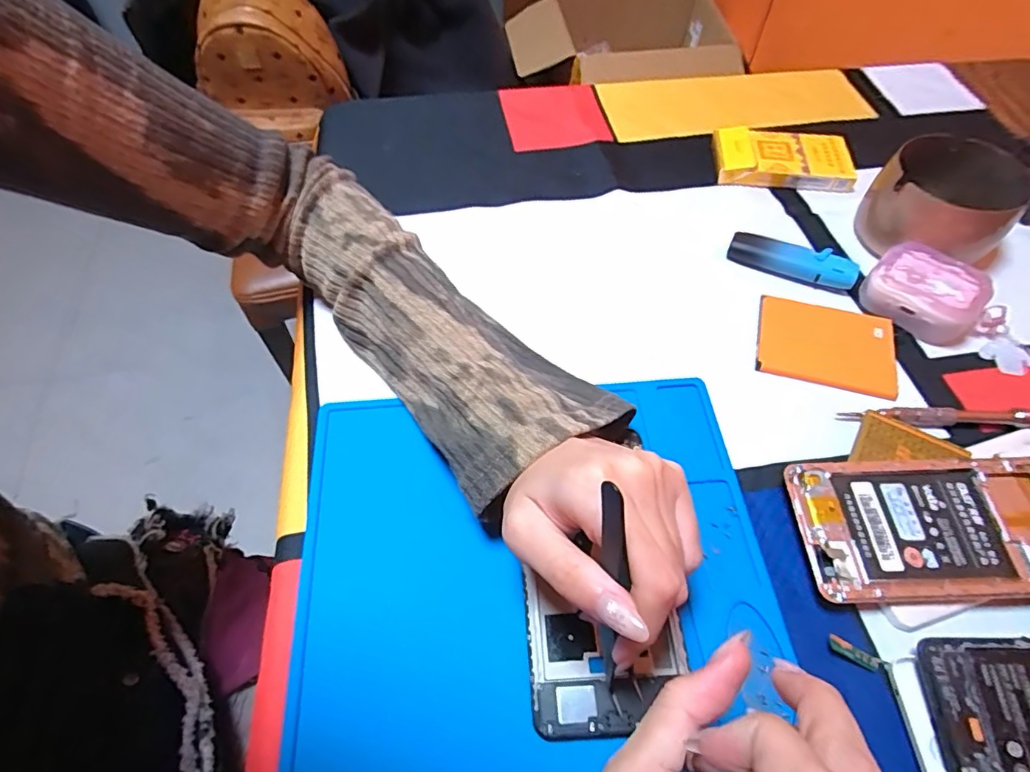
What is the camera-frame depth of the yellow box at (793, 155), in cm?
41.7
